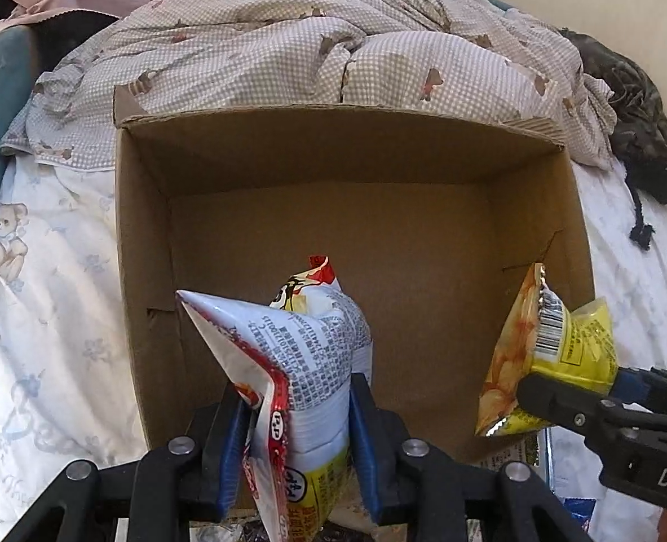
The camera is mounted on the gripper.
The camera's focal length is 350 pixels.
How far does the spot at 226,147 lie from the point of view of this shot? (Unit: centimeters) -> 16.3 cm
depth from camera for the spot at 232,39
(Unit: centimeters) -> 41.6 cm
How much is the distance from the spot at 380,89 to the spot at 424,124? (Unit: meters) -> 0.256 m
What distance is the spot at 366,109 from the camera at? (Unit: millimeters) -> 150 mm
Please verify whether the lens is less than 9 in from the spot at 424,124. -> Yes
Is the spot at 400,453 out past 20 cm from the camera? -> No
